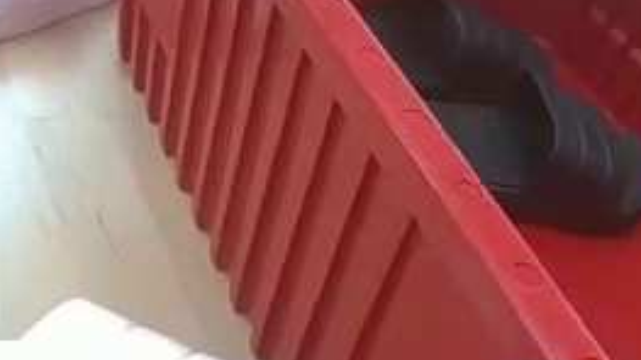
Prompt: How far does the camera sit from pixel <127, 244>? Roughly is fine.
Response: 45cm

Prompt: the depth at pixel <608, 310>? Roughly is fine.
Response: 51cm

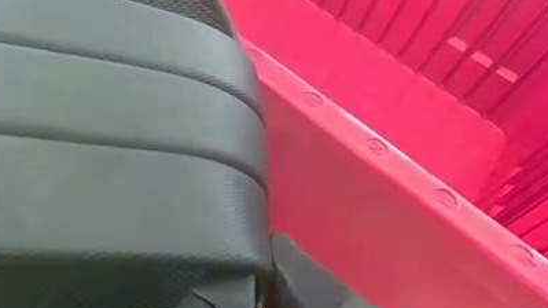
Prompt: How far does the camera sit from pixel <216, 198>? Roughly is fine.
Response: 9cm

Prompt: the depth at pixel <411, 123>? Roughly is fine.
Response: 54cm

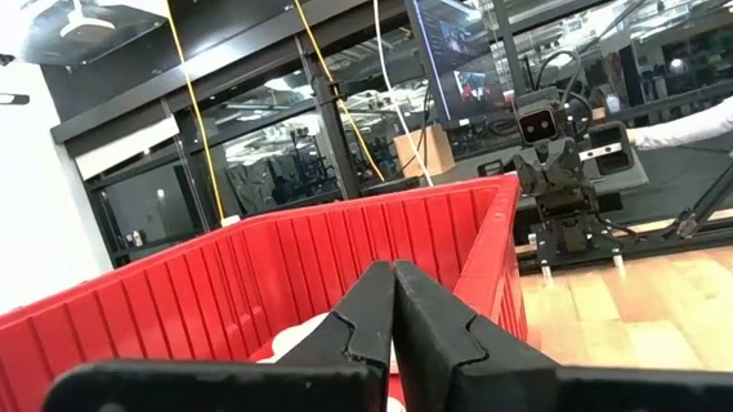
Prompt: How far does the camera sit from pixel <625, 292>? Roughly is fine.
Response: 59cm

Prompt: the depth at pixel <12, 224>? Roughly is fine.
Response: 360cm

